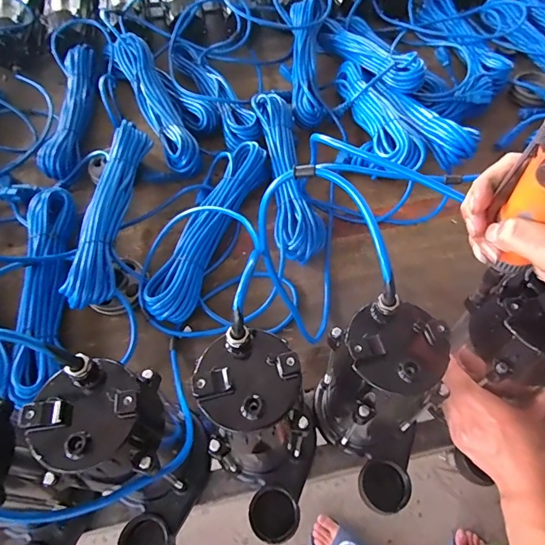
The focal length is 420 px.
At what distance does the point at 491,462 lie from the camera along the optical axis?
42.0 centimetres

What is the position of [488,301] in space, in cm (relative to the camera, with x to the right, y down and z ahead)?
(21.0, 2.8, 40.5)

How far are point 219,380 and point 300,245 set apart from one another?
1.123 ft

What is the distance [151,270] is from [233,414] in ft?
1.327

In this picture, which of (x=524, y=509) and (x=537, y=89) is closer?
(x=524, y=509)

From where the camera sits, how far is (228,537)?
1.163m

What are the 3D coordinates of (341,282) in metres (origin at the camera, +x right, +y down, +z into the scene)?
(0.104, 0.015, 0.635)

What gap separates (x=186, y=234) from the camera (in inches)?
24.84

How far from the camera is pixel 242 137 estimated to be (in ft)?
2.528

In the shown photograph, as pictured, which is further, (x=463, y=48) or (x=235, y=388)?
(x=463, y=48)

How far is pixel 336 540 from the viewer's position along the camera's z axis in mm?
1131

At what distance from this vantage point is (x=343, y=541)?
1091 mm

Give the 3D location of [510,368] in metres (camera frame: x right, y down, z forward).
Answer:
(0.212, 0.085, 0.373)

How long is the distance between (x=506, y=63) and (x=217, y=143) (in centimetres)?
59.8

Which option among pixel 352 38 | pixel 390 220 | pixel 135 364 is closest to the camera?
pixel 135 364

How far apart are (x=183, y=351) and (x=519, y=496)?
430 millimetres

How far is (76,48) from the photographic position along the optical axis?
90.4 centimetres

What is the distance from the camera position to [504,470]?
16.21 inches

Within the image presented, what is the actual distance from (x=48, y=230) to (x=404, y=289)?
56.2cm

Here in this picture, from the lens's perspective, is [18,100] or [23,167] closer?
[23,167]

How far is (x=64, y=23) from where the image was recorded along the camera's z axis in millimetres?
912

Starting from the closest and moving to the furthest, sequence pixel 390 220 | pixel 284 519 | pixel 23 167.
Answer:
1. pixel 284 519
2. pixel 390 220
3. pixel 23 167

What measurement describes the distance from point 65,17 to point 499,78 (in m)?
0.936
